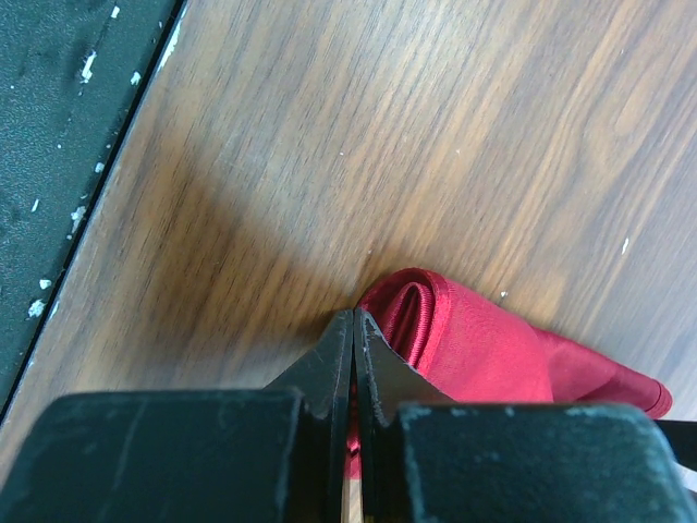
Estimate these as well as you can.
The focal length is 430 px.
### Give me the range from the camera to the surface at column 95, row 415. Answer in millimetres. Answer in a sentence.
The surface at column 95, row 415 appears at a camera distance of 33 millimetres.

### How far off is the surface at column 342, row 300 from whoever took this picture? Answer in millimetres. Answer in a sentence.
Seen from the camera, the surface at column 342, row 300 lies at a depth of 149 millimetres.

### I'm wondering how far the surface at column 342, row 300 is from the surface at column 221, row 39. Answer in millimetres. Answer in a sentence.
The Euclidean distance from the surface at column 221, row 39 to the surface at column 342, row 300 measures 86 millimetres.

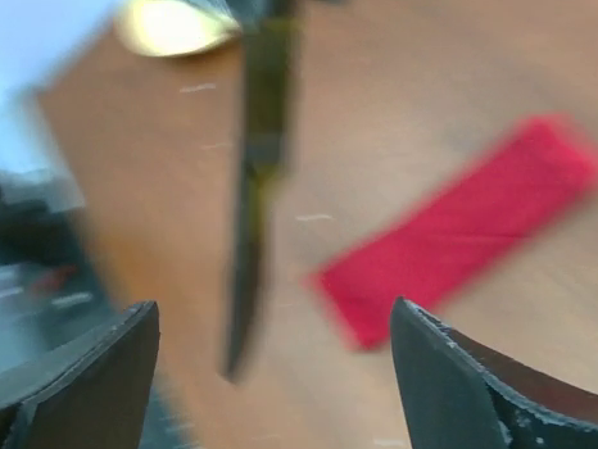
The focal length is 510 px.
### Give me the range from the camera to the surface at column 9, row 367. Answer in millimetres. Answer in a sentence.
The surface at column 9, row 367 appears at a camera distance of 574 millimetres.

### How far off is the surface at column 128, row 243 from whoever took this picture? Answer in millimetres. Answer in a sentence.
Seen from the camera, the surface at column 128, row 243 lies at a depth of 568 millimetres.

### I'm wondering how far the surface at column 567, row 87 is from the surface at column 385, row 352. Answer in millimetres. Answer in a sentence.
The Euclidean distance from the surface at column 385, row 352 to the surface at column 567, row 87 measures 274 millimetres.

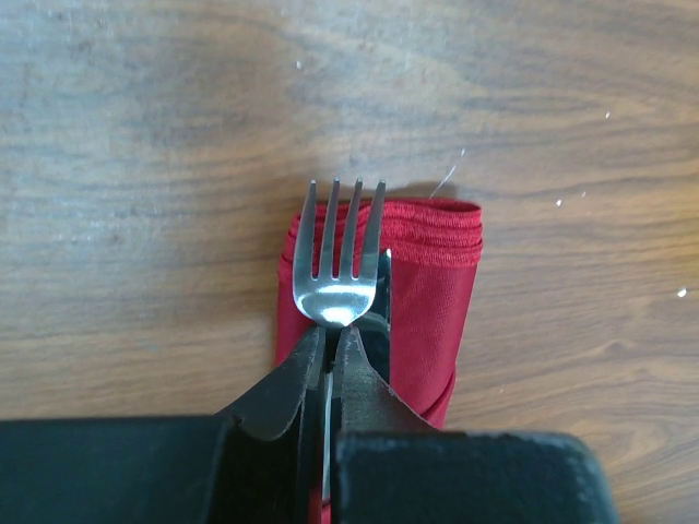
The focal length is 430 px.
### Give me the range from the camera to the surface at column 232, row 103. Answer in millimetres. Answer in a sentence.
The surface at column 232, row 103 appears at a camera distance of 133 millimetres.

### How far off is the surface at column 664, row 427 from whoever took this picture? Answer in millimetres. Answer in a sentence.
Seen from the camera, the surface at column 664, row 427 lies at a depth of 275 millimetres.

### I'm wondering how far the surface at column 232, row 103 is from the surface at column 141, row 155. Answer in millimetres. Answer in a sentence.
The Euclidean distance from the surface at column 141, row 155 to the surface at column 232, row 103 measures 33 millimetres.

